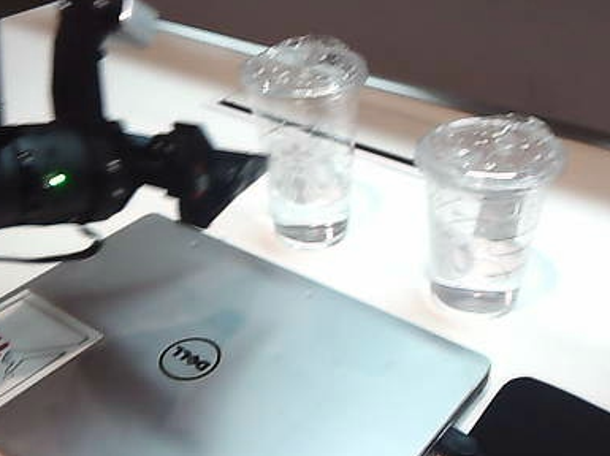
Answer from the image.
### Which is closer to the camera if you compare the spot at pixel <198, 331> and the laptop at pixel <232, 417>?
The laptop at pixel <232, 417>.

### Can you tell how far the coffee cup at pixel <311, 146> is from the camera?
Roughly 546 mm.

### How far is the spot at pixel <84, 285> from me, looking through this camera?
Roughly 541 mm.

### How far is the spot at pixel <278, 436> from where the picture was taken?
Roughly 408 mm.

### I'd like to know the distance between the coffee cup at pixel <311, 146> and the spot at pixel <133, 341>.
Roughly 193 mm.

